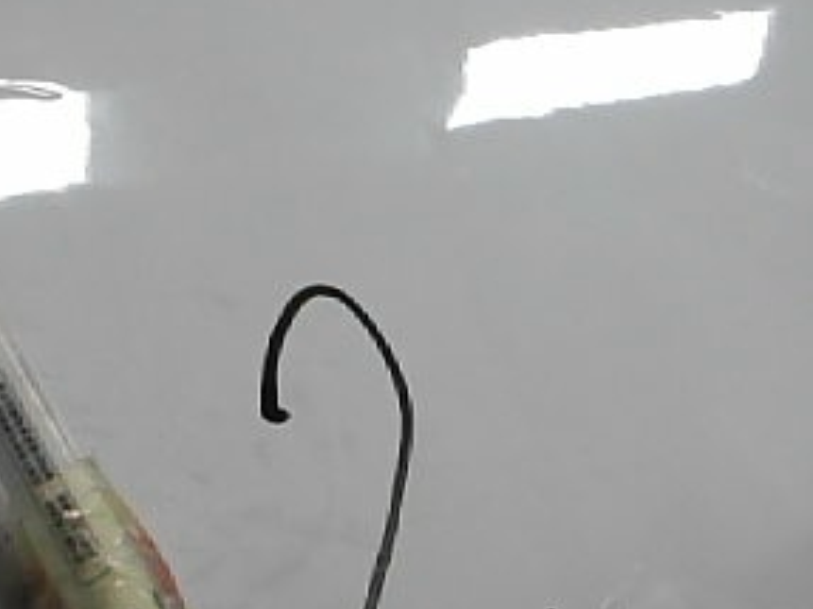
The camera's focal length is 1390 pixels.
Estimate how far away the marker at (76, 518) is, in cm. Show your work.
Physical span ~ 1.8 cm
Edges: (30, 542), (119, 498)
Apparent span = sqrt((119 - 30)**2 + (542 - 498)**2) = 99 px
Distance from the camera = focal length * physical span / apparent span = 1390 * 1.8 / 99 = 25.3 cm
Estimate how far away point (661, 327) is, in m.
0.411
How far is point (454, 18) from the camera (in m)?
0.420
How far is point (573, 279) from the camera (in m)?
0.399
